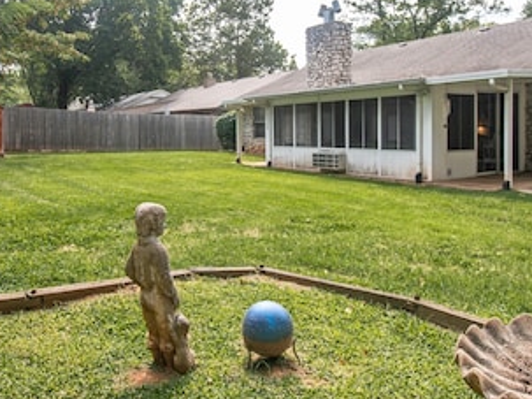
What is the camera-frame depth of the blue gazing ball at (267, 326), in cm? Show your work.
Edges: (267, 300), (268, 358)
True span across the view ≈ 30.5 cm
Span in pixels = √((268 - 267)² + (358 - 300)²) = 58 px
Focal length ≈ 520 px
Distance = focal length · true span / span in pixels = 520 · 30.5 / 58 = 273.4 cm
